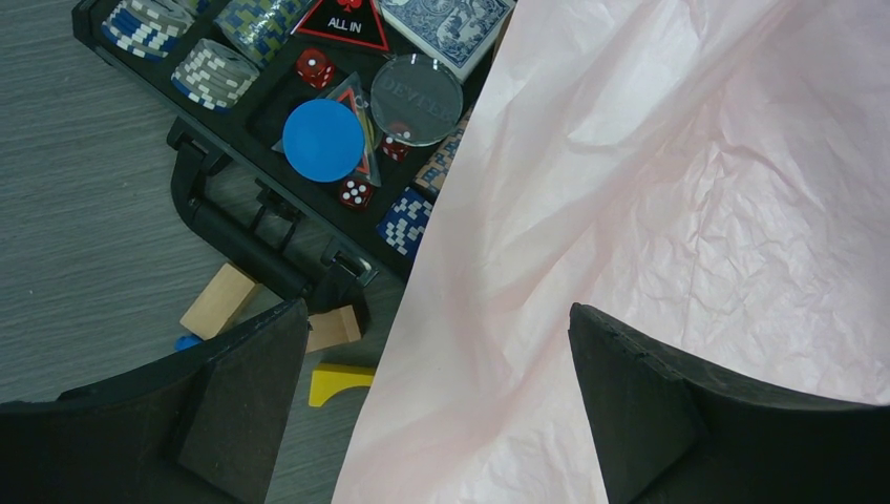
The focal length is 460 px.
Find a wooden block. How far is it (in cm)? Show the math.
Location: (230, 291)
Endpoints: (196, 334), (244, 273)
Span in pixels = √((244 − 196)² + (334 − 273)²) = 78 px
Physical span ≈ 5.1 cm
Depth = focal length × physical span / span in pixels = 460 × 5.1 / 78 = 30.1 cm
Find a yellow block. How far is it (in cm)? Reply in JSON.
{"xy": [335, 377], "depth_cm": 30.4}
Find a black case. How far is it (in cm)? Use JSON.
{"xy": [214, 137], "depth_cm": 27.4}
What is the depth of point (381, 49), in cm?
27.9
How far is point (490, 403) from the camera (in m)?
0.279
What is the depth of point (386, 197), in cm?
28.6
